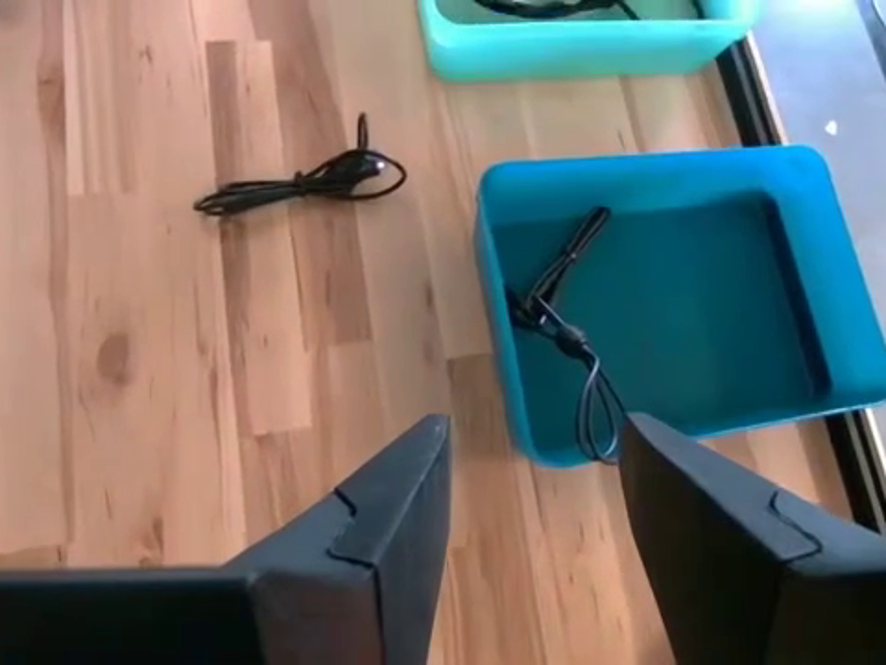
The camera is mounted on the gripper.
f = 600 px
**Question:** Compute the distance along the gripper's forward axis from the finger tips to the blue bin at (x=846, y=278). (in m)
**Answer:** 0.308 m.

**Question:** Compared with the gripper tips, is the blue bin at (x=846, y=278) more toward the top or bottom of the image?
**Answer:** Top.

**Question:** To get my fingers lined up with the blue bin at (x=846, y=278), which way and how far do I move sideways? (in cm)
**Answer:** Right: 24.0 cm.

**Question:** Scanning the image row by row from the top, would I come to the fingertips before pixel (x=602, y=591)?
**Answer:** Yes.

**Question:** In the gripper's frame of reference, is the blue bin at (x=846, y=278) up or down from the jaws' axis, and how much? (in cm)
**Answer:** Down: 5.4 cm.

